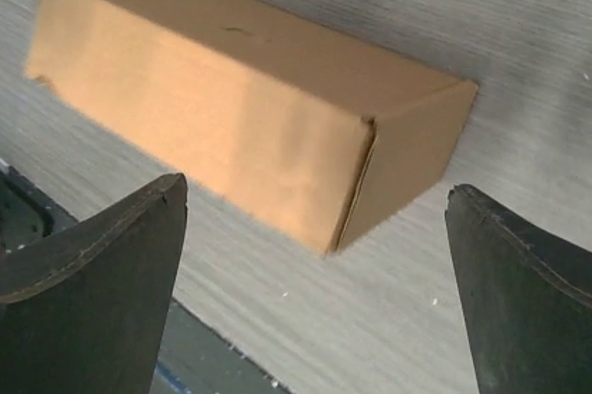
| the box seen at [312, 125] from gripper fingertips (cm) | 3.4 |
